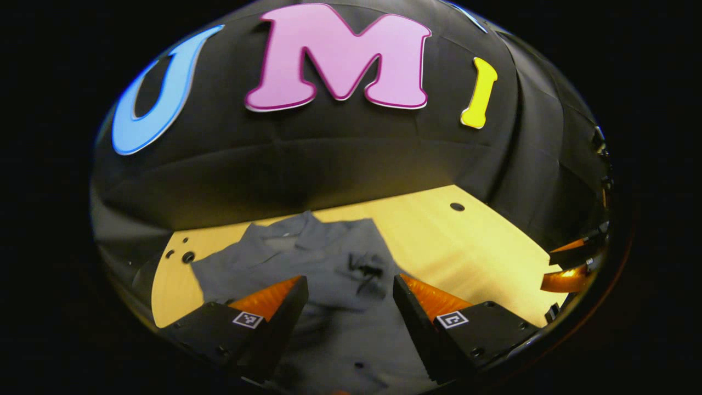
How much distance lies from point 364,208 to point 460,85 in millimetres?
479

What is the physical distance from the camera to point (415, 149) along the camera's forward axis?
41.3cm

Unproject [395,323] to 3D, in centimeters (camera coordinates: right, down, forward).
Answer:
(6.8, 21.2, 20.4)

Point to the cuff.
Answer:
(368, 271)

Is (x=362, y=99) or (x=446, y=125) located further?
(x=446, y=125)

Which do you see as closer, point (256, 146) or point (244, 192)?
point (256, 146)

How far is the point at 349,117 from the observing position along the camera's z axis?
0.998 feet

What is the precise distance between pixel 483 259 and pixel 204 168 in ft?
2.16

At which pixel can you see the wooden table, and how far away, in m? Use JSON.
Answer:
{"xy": [471, 247], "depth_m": 0.344}

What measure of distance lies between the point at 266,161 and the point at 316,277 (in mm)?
268

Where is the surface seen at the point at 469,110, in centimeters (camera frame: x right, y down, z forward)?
(33.2, -29.3, 34.5)

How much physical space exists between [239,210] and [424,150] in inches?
20.35

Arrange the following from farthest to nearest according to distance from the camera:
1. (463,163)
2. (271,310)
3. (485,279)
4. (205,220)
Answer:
(463,163)
(205,220)
(485,279)
(271,310)

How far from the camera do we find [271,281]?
26.4cm

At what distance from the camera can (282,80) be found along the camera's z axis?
20.7 cm

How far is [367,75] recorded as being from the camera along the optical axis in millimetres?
245

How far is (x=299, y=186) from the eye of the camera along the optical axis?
39.2cm

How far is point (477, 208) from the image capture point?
1.579ft

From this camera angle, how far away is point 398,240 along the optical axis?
384 mm

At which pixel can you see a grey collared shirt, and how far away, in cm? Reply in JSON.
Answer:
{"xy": [328, 258], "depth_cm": 32.5}
